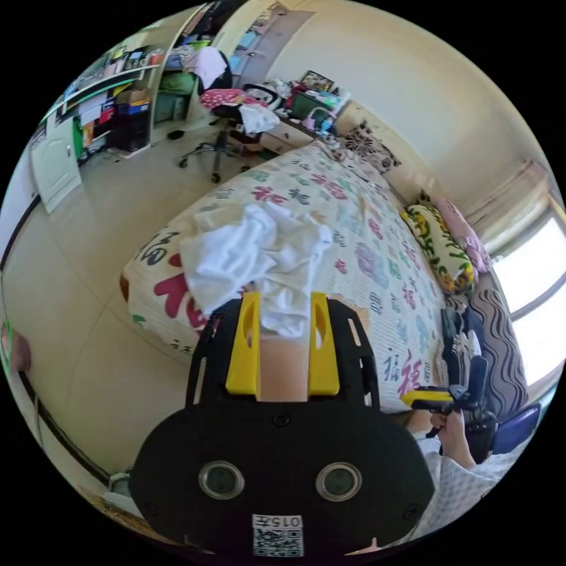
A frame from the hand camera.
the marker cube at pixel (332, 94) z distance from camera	No marker cube in view
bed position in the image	(377, 259)
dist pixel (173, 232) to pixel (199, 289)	18.9 cm
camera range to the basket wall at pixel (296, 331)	Not in this picture
